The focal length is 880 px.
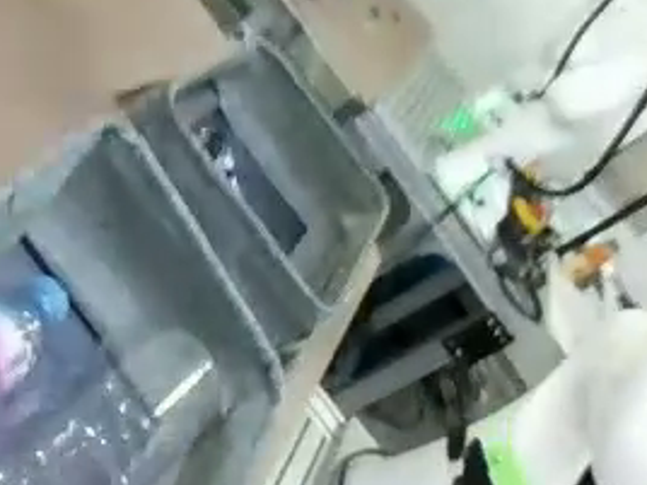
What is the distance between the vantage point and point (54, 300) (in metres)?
0.487

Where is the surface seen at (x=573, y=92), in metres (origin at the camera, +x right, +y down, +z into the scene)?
(0.598, -0.350, 2.006)

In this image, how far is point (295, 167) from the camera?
3.003ft

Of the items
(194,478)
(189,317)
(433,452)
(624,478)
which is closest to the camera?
(194,478)

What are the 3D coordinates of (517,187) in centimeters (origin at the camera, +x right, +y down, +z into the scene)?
(50.2, -14.2, 221.6)

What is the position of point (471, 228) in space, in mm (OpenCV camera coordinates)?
(341, -33, 1989)

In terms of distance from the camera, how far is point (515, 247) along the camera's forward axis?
6.985 feet

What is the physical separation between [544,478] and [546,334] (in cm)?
119.8

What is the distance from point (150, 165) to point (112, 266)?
76 millimetres

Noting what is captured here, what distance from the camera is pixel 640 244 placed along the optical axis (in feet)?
11.097

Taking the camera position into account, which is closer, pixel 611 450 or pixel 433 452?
pixel 611 450

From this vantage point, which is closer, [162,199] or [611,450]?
[162,199]

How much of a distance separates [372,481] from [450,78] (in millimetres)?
1975

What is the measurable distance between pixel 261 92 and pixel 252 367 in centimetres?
39.8

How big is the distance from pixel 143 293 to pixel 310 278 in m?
0.294

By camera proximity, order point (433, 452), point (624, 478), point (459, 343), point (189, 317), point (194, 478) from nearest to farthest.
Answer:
point (194, 478), point (189, 317), point (624, 478), point (433, 452), point (459, 343)

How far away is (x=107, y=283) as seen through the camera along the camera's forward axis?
55.9cm

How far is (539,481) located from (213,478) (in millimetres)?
443

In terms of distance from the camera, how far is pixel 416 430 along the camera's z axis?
293.4 centimetres

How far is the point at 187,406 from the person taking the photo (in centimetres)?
56.1

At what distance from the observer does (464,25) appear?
317.3 centimetres

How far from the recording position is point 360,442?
3.446ft
